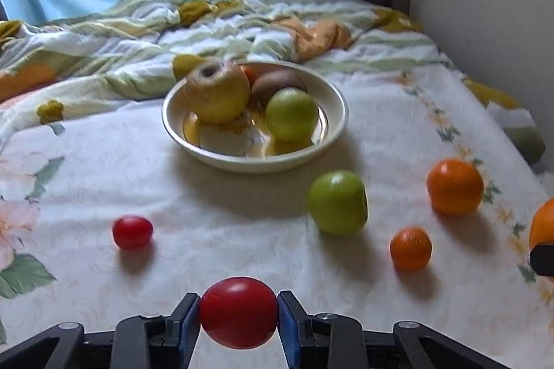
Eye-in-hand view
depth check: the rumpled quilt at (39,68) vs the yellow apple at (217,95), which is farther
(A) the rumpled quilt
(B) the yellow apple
A
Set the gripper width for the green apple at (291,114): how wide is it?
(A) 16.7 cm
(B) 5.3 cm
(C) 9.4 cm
B
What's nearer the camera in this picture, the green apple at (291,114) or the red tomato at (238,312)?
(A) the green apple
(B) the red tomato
B
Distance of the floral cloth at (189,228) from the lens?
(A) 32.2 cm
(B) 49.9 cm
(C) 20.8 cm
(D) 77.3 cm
A
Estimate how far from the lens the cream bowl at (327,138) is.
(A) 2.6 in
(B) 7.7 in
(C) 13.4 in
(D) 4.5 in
C
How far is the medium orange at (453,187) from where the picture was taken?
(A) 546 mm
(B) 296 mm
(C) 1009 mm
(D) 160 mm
B
